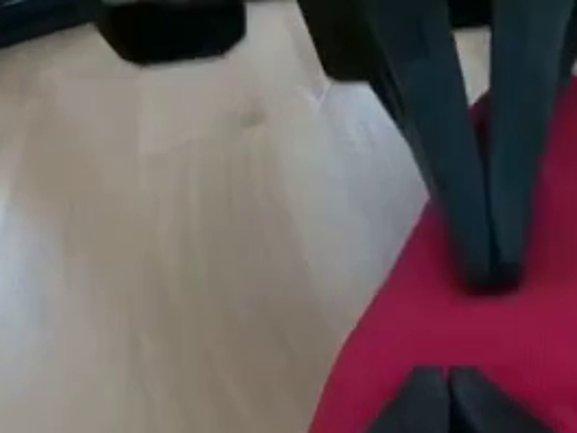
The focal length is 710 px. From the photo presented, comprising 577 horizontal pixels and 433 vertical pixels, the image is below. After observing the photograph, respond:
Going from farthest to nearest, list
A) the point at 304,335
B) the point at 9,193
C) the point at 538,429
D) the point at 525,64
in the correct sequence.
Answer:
the point at 9,193, the point at 304,335, the point at 525,64, the point at 538,429

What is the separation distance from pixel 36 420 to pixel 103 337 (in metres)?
0.02

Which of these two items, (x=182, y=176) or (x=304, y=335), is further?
(x=182, y=176)

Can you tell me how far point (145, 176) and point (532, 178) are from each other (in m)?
0.13

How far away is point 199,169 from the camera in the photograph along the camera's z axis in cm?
20.7

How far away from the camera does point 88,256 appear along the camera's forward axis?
188mm

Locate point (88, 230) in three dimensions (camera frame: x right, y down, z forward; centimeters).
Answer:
(-5.3, 0.4, 19.8)

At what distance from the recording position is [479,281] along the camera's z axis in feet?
0.37

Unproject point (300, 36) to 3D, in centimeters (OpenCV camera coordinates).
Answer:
(0.5, -6.5, 26.3)

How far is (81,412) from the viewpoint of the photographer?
0.467 feet

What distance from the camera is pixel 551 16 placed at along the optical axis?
0.11 metres

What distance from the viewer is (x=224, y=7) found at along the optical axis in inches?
6.62

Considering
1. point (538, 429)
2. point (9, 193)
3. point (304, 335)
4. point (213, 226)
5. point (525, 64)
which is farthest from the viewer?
point (9, 193)

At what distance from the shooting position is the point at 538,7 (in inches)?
4.46

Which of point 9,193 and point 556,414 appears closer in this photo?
point 556,414

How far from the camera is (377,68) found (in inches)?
4.73

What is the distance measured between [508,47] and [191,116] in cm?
14.0

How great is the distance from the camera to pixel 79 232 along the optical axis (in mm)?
198

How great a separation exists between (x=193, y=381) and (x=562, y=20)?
9.3 centimetres

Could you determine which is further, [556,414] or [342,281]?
[342,281]

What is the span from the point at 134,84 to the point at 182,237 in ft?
0.35

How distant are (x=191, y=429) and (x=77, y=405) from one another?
0.03m

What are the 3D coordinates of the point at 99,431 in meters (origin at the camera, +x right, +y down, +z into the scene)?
(-0.035, 0.041, 0.137)
